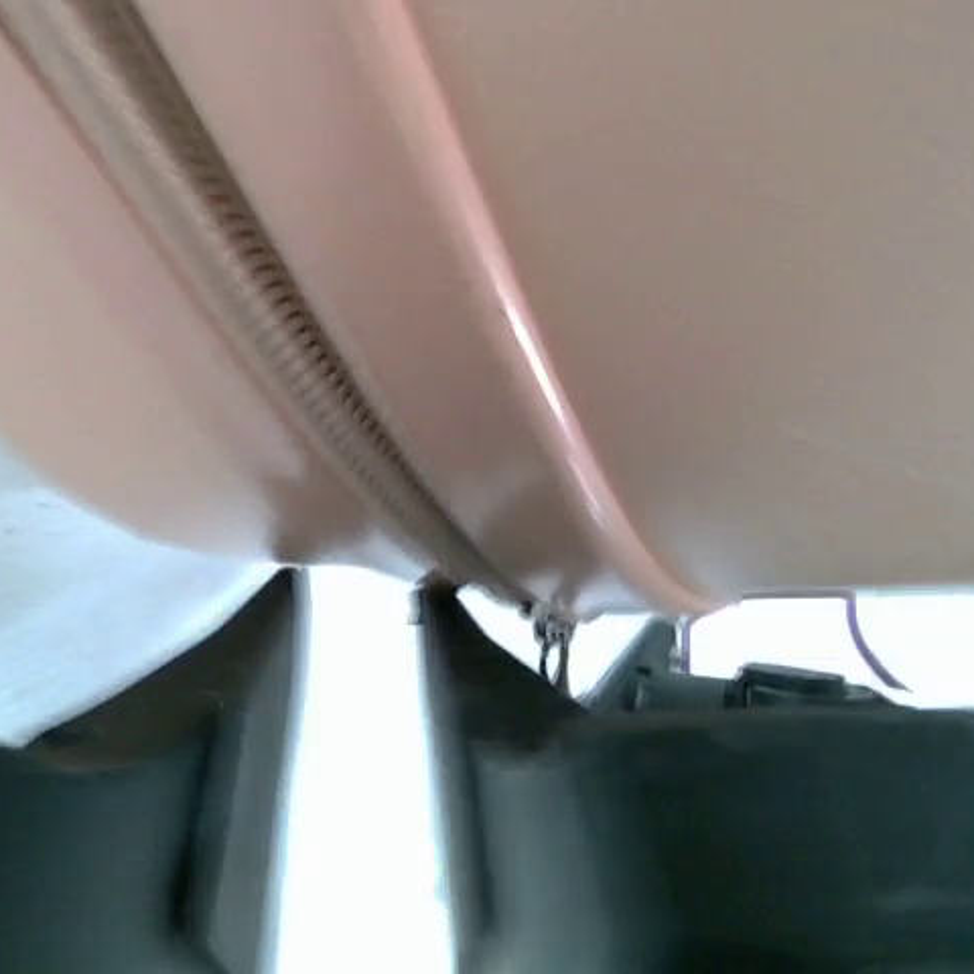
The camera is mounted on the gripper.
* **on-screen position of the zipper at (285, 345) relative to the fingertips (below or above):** above
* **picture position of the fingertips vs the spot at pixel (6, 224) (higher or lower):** lower
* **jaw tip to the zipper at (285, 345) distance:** 7.2 cm
